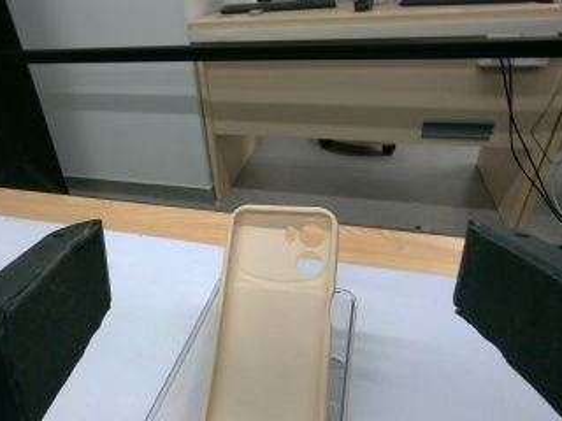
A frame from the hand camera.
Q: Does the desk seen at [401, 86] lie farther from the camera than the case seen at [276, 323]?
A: Yes.
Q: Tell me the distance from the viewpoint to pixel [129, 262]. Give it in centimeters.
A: 40.9
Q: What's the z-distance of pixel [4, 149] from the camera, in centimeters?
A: 132.0
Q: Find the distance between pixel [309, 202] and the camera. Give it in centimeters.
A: 171.0
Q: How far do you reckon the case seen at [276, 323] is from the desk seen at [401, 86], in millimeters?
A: 1208
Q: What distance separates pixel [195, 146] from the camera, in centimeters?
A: 157.3
